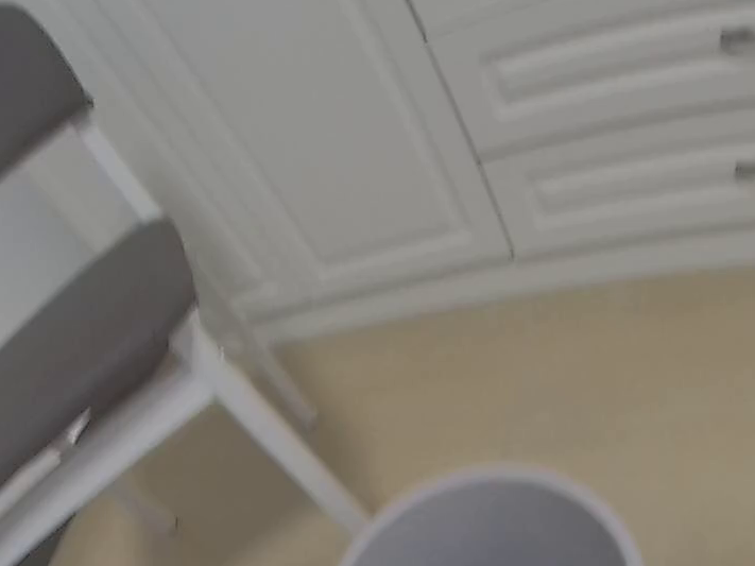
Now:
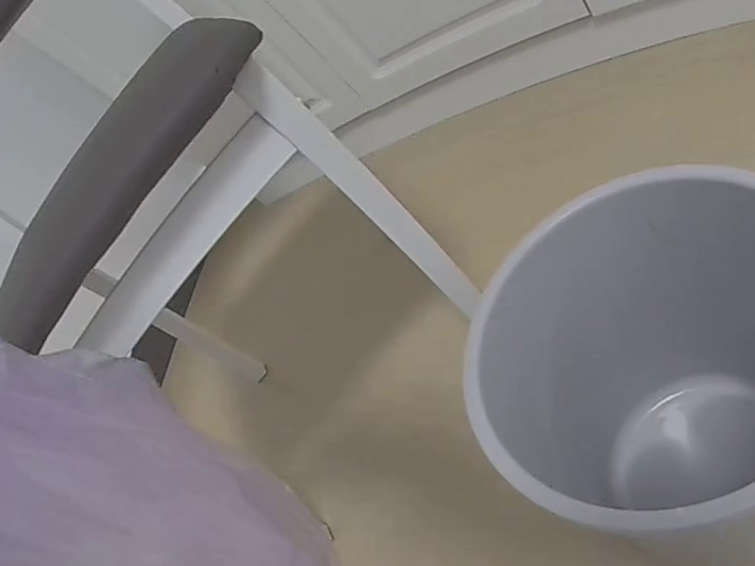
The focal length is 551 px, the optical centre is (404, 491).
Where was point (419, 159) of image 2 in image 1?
[345, 357]
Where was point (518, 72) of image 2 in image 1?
[443, 292]
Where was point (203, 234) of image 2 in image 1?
[127, 451]
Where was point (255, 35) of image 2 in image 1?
[193, 300]
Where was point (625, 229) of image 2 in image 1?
[474, 504]
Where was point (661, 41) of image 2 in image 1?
[569, 282]
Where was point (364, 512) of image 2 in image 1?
out of view
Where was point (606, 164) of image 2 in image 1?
[501, 395]
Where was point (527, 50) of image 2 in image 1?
[452, 274]
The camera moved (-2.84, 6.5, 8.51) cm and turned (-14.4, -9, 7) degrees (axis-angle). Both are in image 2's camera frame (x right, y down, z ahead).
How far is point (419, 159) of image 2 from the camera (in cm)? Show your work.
Match in image 1: (345, 357)
Lens distortion: too large to triangulate
Depth by eye: about 85.8 cm
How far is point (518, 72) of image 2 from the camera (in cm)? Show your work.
Match in image 1: (443, 292)
Lens distortion: too large to triangulate
Depth by eye: about 73.1 cm
